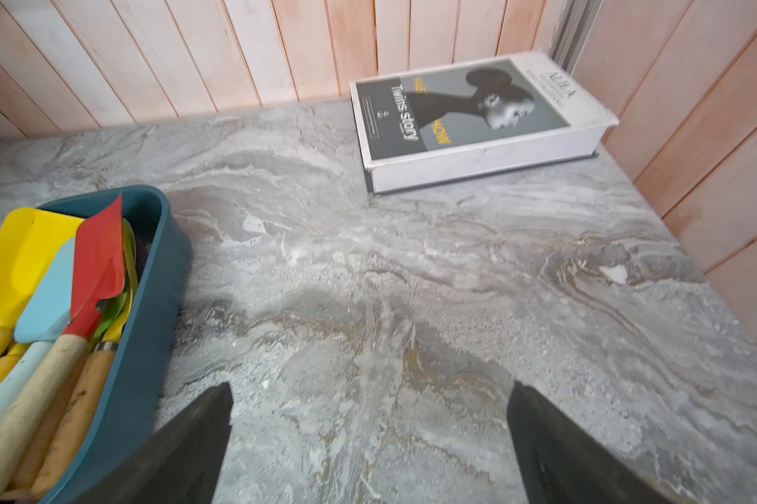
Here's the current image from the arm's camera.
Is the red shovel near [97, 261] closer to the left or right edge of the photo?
left
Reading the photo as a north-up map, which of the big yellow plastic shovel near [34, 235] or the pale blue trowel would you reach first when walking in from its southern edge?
the pale blue trowel
